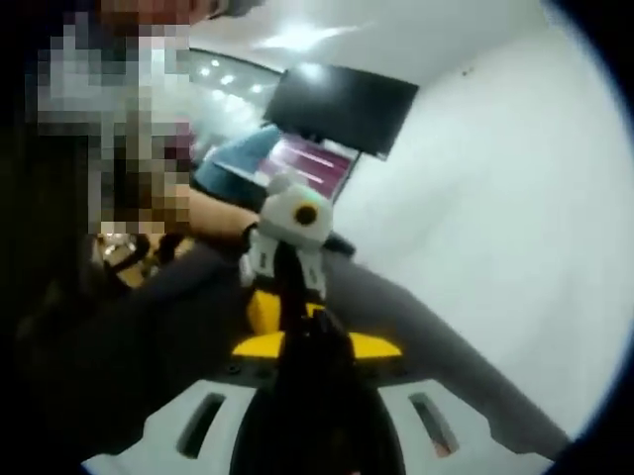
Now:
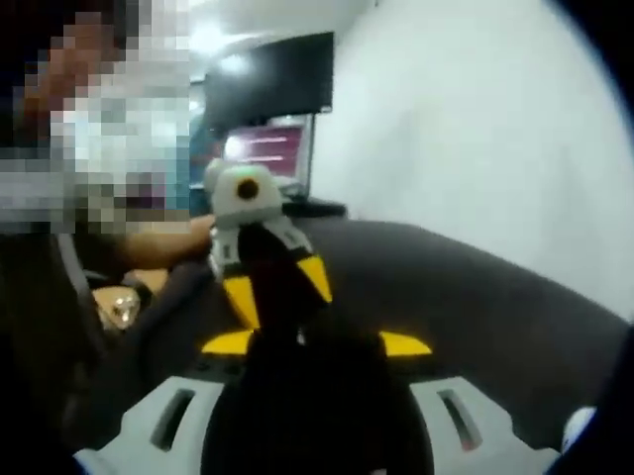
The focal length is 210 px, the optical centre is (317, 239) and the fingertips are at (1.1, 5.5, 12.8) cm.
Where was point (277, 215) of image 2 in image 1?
[315, 249]
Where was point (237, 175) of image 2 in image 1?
[304, 197]
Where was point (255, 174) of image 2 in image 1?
[319, 205]
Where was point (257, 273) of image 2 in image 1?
[282, 294]
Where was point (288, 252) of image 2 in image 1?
[304, 289]
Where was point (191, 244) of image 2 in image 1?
[224, 233]
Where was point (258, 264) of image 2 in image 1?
[284, 286]
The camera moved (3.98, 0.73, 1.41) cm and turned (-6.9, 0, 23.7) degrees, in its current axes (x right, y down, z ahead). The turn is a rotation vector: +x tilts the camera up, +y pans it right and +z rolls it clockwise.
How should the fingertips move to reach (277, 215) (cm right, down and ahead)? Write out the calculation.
Same point in image 1: (315, 249)
Lens distortion: small
Corrected for the turn = (315, 249) rotated by (6.9, 0, -23.7) degrees = (314, 224)
Shift in x = 314 − 277 = 37 px
Pixels from centre = 314 − 317 = -3 px
Depth = (focal length × move right − pixels from centre × move ahead) ÷ shift = (210 × 3.98 − (-3) × 1.41) ÷ 37 = (835.8 − (-4.23)) ÷ 37 = 840.03 ÷ 37 = 22.7 cm
Right of the camera = (x − centre x) × depth ÷ focal length = (277 − 317) × 22.7 ÷ 210 = -4.3 cm
Down from the camera = (y − centre y) × depth ÷ focal length = (215 − 239) × 22.7 ÷ 210 = -2.6 cm
Offset = (right, down, depth) − fingertips = (-4.3, -2.6, 22.7) − (1.1, 5.5, 12.8) = (-5.4, -8.1, 9.9) cm
Between the fingers? no
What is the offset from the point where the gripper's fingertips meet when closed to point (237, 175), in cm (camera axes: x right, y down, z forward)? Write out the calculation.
Same point in image 1: (304, 197)
Lens distortion: too large to triangulate
Depth by eye ≈ 19.4 cm
Right of the camera ≈ -8.1 cm
Down from the camera ≈ -6.5 cm
Offset = (right, down, depth) − fingertips = (-8.1, -6.5, 19.4) − (1.1, 5.5, 12.8) = (-9.2, -12.0, 6.6) cm
Between the fingers? no
